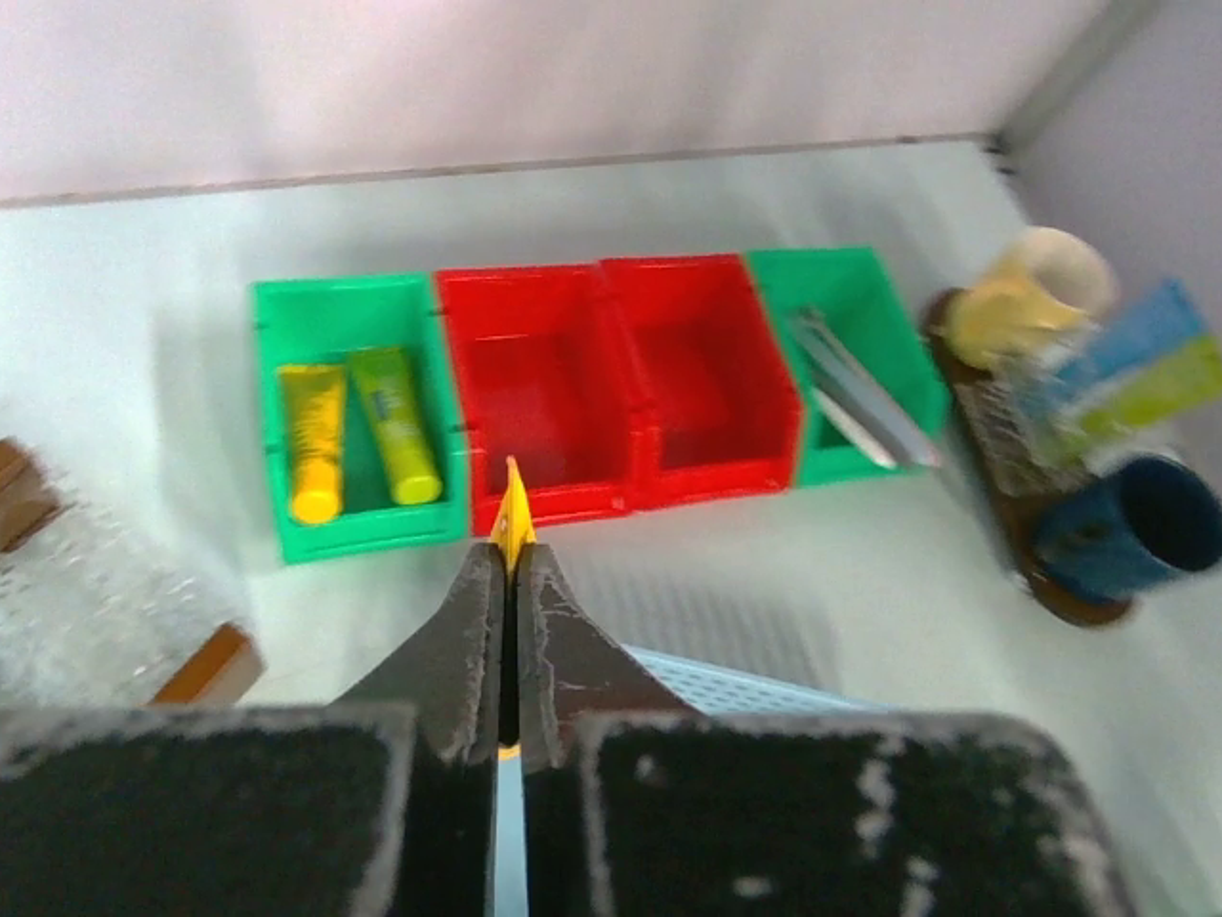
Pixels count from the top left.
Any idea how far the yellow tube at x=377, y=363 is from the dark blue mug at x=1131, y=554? 53.6 cm
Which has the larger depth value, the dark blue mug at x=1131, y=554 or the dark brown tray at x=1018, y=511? The dark brown tray
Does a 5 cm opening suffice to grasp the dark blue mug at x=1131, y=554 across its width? No
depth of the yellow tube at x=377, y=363 60.4 cm
